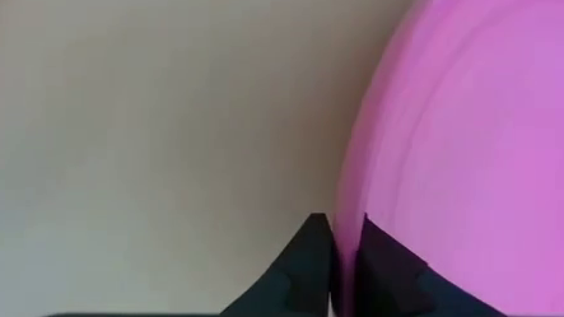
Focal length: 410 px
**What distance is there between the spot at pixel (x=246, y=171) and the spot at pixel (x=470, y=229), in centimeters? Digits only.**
8.2

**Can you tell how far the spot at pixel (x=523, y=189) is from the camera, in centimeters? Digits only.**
15.0

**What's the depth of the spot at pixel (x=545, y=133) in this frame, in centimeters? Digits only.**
14.7

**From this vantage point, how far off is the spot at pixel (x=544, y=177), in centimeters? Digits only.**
15.2

